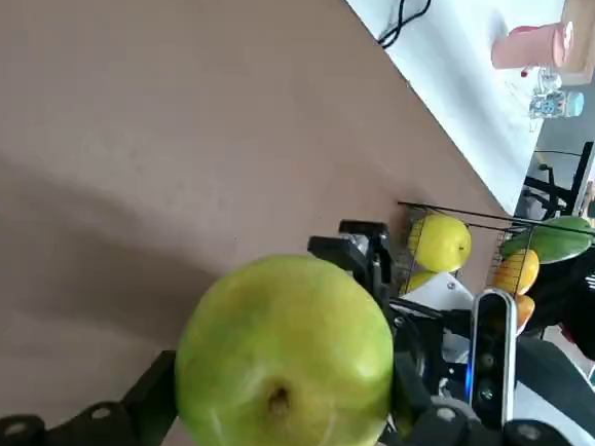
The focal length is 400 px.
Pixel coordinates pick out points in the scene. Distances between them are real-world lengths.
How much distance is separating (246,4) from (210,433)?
0.50 m

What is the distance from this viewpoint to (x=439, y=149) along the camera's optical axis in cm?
84.4

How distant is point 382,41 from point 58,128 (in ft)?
1.70

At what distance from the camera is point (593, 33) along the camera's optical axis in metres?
1.18

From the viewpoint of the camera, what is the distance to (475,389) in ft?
0.73

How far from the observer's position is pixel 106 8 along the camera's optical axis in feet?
1.29

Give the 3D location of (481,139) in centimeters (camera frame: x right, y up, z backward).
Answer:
(45.4, 20.7, -97.3)

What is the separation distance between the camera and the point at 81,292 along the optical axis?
412 millimetres

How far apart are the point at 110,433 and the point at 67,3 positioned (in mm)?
409

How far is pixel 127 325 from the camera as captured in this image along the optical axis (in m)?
0.45

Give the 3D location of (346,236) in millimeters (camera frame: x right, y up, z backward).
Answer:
(30, -8, -240)

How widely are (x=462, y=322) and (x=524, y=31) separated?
925mm

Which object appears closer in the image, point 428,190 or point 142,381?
point 142,381

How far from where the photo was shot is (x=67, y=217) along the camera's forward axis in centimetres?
39.4

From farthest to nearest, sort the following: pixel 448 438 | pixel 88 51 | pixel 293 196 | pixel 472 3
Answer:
pixel 472 3, pixel 293 196, pixel 88 51, pixel 448 438

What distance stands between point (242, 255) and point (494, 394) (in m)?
0.38

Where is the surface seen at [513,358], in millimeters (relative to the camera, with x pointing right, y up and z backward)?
(125, -78, -223)

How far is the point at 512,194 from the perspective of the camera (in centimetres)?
116.1

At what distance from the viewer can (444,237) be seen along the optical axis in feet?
2.34

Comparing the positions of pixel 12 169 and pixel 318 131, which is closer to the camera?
pixel 12 169

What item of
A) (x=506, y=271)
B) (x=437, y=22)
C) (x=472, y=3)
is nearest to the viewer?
(x=506, y=271)

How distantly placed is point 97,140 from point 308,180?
0.30 metres

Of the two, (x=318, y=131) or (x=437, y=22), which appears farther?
(x=437, y=22)
